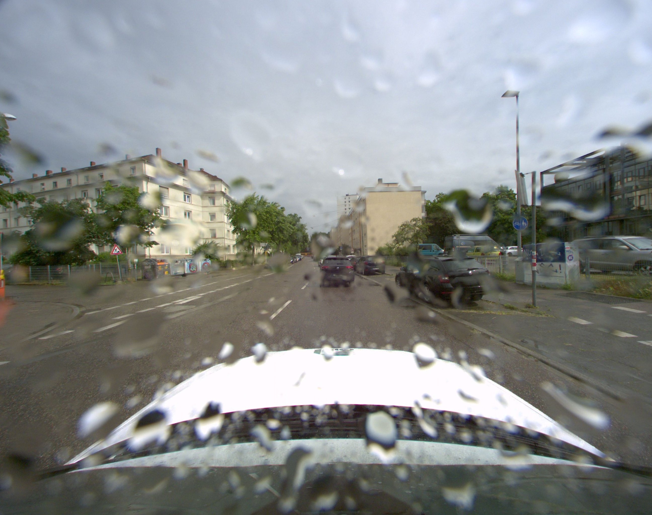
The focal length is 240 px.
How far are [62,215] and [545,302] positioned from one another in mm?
31480

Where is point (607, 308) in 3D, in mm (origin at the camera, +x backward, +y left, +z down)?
(-5771, -6556, 1228)

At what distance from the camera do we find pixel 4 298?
9785mm

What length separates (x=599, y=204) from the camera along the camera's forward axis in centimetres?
4021

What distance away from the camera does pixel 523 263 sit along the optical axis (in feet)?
32.9

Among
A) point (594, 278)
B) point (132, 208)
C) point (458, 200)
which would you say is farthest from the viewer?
point (458, 200)

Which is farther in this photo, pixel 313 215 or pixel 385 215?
pixel 385 215

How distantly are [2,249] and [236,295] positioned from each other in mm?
10133

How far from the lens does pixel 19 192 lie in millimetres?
10434

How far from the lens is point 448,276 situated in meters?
6.98

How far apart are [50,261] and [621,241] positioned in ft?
128

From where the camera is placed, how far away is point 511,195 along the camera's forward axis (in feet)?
175

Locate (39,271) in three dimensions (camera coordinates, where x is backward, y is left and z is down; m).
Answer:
(-22.00, 26.21, 1.35)

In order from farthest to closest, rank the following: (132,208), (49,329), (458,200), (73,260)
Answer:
(458,200), (73,260), (132,208), (49,329)

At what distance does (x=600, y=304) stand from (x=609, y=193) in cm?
5153

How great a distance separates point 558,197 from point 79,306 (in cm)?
6723

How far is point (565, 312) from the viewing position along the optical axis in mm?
5574

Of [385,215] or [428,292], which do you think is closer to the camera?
[428,292]

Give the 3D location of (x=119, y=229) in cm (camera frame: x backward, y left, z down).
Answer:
(-1958, 1693, -208)

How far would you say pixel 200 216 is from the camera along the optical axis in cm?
4544

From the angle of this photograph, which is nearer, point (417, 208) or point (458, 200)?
point (417, 208)

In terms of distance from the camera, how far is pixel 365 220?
55.6 m

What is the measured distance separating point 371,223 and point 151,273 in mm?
42498
